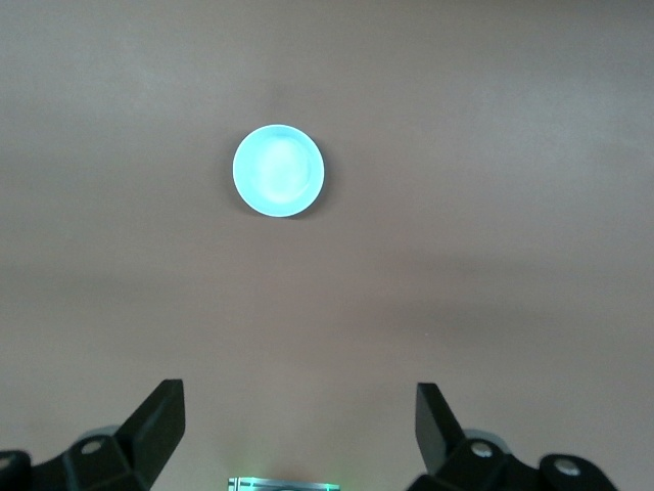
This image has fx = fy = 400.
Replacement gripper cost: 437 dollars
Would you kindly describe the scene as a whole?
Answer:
A light blue, round, bowl-like object sits on a plain greyish-brown surface. Two black gripper fingers reach in from the bottom corners, and part of a shiny, teal-tinted object shows at the bottom edge between them.
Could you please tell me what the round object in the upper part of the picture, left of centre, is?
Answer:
It looks like a light blue bowl seen from above.
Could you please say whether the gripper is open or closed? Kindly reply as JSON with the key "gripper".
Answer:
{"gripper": "open"}
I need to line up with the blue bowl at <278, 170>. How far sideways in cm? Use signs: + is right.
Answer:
-5.8
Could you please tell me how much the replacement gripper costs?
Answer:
The replacement gripper costs 437 dollars.
